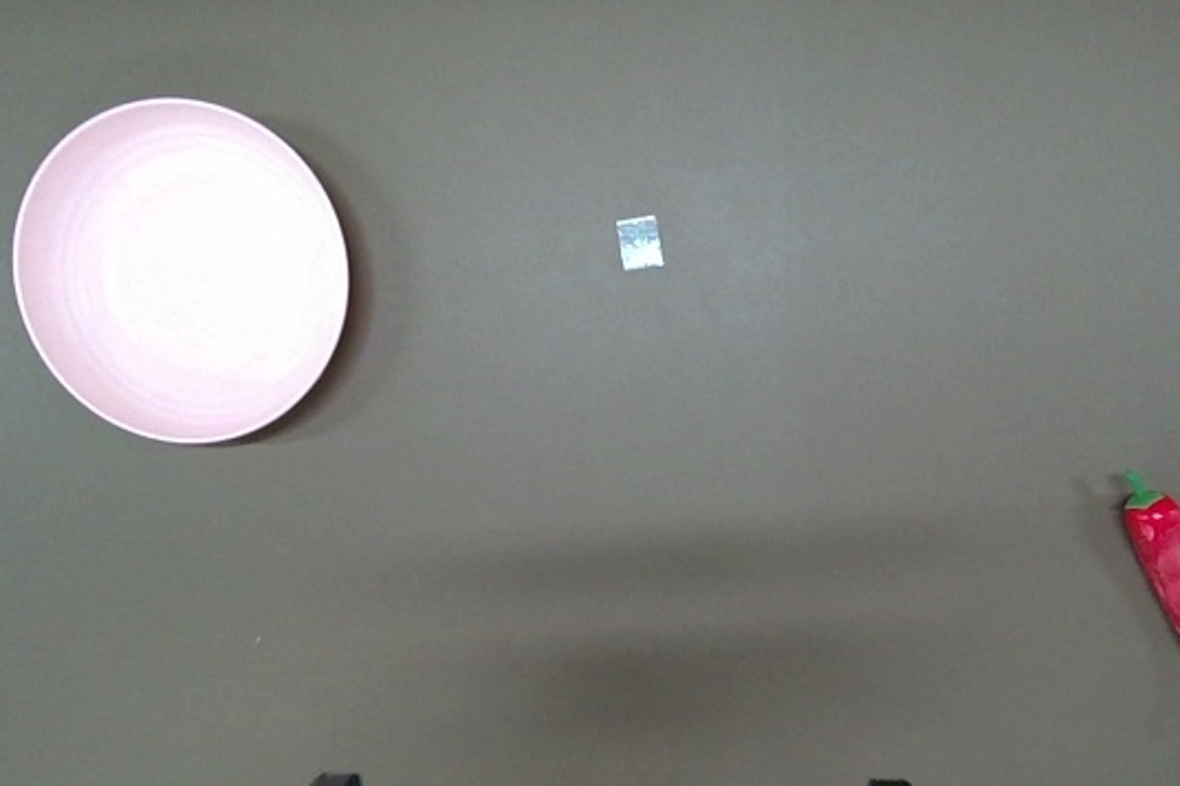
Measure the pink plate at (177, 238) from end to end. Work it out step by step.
True size ≈ 19.8 cm
Opposite edges: (180, 100), (180, 441)
Size in pixels = 441 - 100 = 341 px
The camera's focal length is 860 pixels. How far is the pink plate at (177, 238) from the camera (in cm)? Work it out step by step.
Depth = focal length * true size / size in pixels = 860 * 19.8 / 341 = 49.9 cm
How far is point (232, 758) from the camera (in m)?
0.56
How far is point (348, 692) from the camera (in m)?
0.56
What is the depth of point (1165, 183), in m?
0.50
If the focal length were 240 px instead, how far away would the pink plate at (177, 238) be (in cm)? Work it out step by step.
Depth = focal length * true size / size in pixels = 240 * 19.8 / 341 = 13.9 cm
